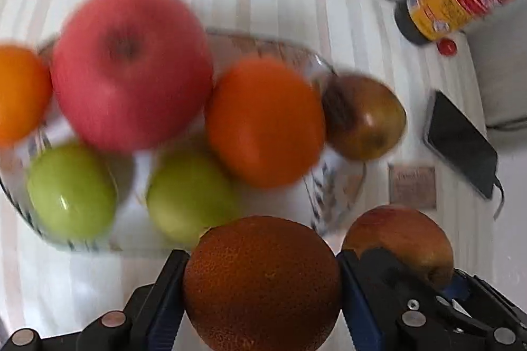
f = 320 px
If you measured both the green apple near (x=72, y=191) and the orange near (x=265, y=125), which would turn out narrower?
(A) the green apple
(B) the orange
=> (A)
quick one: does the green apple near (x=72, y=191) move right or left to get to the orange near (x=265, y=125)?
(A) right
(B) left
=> (A)
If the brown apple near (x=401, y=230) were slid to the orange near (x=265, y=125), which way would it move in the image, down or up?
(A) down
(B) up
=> (B)
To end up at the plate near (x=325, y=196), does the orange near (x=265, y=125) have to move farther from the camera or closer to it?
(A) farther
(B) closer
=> (A)
